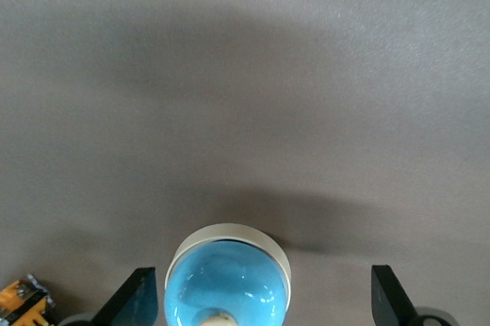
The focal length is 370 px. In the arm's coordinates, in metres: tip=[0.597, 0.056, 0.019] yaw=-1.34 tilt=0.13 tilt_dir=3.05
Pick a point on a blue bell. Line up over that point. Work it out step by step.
Blue bell: at (227, 304)
Spot straight below the gripper: (263, 272)
Error right in the picture ≈ -0.014 m
Error up in the picture ≈ -0.009 m
Picture right, in the arm's axes = (cos(yaw), sin(yaw)) = (cos(-1.34), sin(-1.34)) = (0.229, -0.973)
Picture up, in the arm's axes = (-sin(yaw), cos(yaw)) = (0.973, 0.229)
Move = error right × picture right + error up × picture up = -0.014 × (0.229, -0.973) + (-0.009) × (0.973, 0.229) = (-0.012, 0.012) m
New position = tip + move = (0.597, 0.056) + (-0.012, 0.012) = (0.585, 0.068) m
Distance to move = √((-0.012)² + 0.012²) = 0.017 m
Lined up before moving (within 0.02 m)? 0.017 < 0.02, so yes
